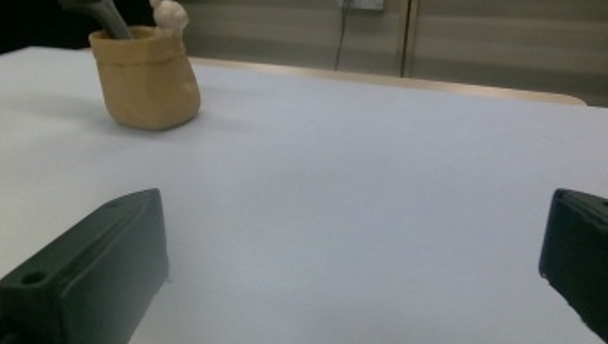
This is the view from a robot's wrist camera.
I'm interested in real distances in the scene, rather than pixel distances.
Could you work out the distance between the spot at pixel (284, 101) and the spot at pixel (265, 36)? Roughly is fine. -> 1331 mm.
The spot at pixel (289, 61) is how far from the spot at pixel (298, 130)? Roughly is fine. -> 1363 mm.
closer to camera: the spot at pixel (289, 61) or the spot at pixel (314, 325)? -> The spot at pixel (314, 325).
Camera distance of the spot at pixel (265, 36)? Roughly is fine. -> 1625 mm.
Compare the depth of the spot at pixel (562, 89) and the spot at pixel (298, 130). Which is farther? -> The spot at pixel (562, 89).
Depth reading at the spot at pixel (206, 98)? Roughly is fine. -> 414 mm.
